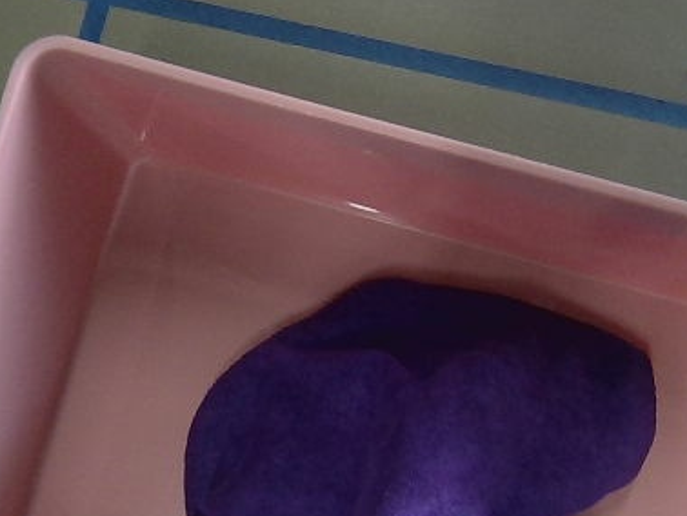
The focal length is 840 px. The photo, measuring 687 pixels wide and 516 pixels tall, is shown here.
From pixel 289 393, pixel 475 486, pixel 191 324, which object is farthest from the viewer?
pixel 191 324

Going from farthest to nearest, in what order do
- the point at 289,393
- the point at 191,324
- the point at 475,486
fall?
the point at 191,324, the point at 289,393, the point at 475,486

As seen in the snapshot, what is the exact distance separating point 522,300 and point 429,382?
63 millimetres

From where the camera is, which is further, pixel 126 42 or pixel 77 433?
pixel 126 42

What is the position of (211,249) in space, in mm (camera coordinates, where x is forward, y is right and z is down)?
(357, -56, -3)

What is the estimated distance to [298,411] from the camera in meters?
0.328

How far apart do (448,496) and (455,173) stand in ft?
0.371

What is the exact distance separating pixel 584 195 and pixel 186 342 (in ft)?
0.580

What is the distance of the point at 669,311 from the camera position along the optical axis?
351 mm

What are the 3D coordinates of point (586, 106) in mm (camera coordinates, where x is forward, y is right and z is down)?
(365, 104, -65)

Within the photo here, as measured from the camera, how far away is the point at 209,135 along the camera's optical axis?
313mm

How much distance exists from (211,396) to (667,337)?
0.190 m

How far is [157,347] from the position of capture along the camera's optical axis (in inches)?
13.85

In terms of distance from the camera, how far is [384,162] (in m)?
0.287

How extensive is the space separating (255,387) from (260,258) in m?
0.055

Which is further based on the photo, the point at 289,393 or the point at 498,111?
the point at 498,111

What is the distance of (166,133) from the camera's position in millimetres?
327

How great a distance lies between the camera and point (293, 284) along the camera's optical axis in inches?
13.95

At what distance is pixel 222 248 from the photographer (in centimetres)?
35.7

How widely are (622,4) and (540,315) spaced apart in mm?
142

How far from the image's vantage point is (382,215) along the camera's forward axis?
1.165ft

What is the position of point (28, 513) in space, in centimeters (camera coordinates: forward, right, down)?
(34.5, -13.1, 10.6)

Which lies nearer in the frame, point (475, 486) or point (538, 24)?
point (475, 486)
